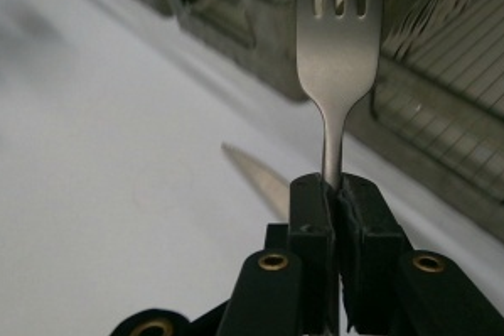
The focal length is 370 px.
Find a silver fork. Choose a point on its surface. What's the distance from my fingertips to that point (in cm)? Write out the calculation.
Where the fingertips would meet: at (321, 203), depth ≈ 11.2 cm
Silver fork: at (336, 36), depth ≈ 9.8 cm
Ahead = object depth - fingertip depth = 9.8 - 11.2 = -1.4 cm
Right of the fingertips ≈ 0.3 cm
Down from the fingertips ≈ -4.6 cm
Total distance = sqrt(ahead^2 + right^2 + down^2) = sqrt((-1.4)^2 + 0.3^2 + (-4.6)^2) = 4.8 cm
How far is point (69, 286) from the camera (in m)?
0.202
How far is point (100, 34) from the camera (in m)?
0.320
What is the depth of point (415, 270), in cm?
6.8
